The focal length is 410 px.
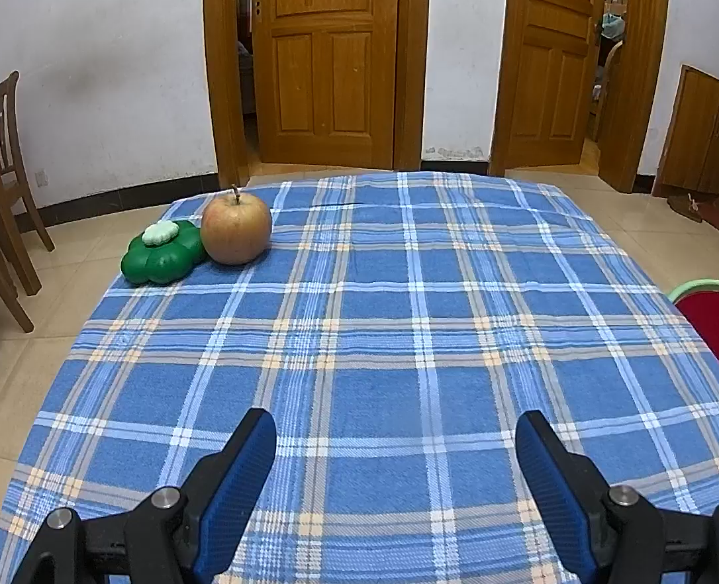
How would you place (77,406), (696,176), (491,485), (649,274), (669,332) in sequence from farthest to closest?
(696,176) > (649,274) > (669,332) > (77,406) > (491,485)

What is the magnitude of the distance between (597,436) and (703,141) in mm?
2728

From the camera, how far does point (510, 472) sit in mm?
197

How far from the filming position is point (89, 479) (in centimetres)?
18.8

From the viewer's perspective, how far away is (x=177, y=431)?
22.3 cm

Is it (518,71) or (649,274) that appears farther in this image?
(518,71)

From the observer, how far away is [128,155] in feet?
5.708

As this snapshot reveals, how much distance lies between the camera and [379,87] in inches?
73.70

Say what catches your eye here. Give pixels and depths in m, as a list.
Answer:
- blue plaid cloth (392, 334): 0.291 m
- apple (236, 228): 0.343 m

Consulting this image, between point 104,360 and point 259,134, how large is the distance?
2.178 metres

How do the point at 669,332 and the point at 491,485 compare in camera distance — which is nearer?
the point at 491,485

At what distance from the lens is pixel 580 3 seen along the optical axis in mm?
1673

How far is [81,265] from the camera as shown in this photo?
1505mm

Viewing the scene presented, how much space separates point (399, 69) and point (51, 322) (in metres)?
1.854

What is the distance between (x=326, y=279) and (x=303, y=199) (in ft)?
0.566

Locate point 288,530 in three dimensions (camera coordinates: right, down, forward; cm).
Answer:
(-3.8, 11.7, 17.5)

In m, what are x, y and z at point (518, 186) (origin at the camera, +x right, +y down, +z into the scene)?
(0.212, -0.146, 0.510)

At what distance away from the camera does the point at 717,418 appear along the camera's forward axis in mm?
200
